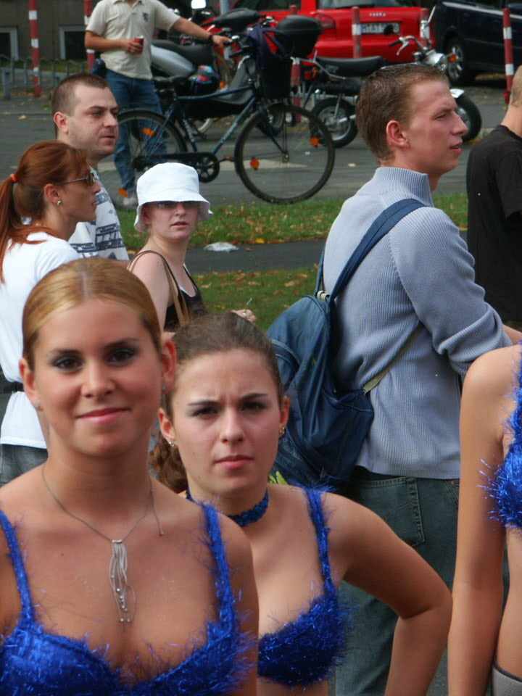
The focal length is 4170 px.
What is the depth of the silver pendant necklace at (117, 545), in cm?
482.0
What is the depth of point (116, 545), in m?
4.750
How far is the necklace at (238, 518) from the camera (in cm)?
538.0
